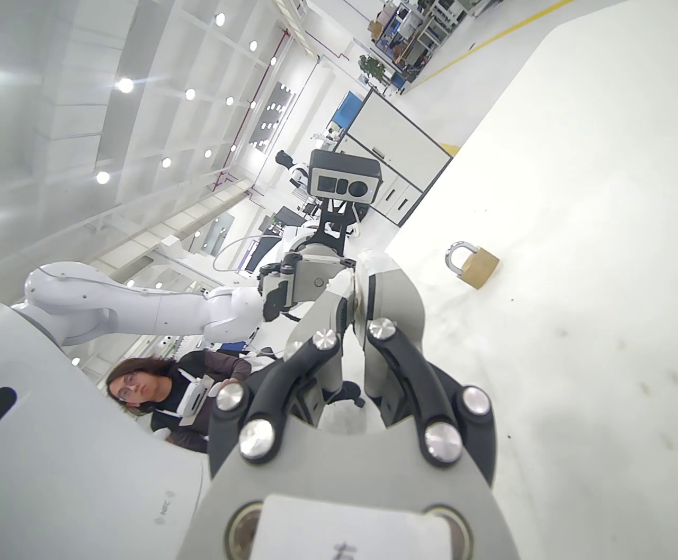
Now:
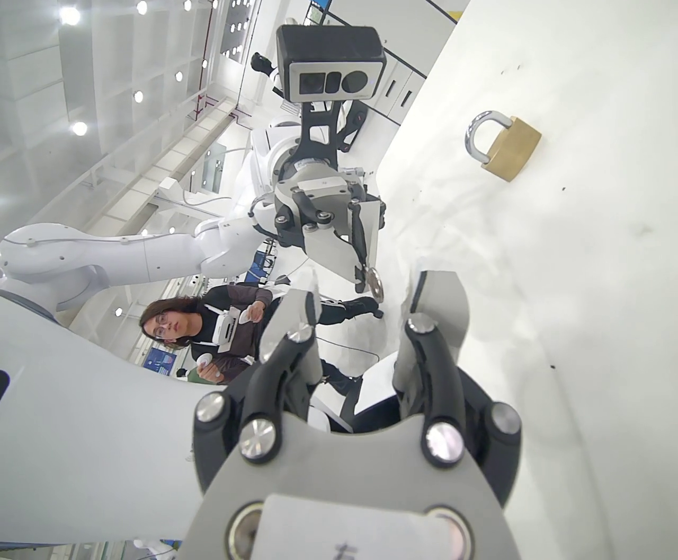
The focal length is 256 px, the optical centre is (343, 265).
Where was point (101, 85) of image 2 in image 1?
[136, 146]
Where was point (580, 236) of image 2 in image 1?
[525, 335]
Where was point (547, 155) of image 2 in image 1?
[503, 275]
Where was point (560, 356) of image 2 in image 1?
[515, 427]
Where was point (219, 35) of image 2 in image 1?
[251, 129]
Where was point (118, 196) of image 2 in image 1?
[118, 242]
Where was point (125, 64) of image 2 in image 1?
[162, 135]
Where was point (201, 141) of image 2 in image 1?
[212, 209]
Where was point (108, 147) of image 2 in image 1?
[124, 199]
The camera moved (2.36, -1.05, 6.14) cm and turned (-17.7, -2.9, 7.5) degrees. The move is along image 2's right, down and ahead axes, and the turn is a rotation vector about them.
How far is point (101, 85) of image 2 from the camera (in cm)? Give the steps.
Match in image 1: (136, 146)
Lens distortion: too large to triangulate
Depth by eye ≈ 287.1 cm
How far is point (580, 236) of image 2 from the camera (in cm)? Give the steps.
Match in image 1: (525, 335)
Lens distortion: too large to triangulate
Depth by eye ≈ 15.8 cm
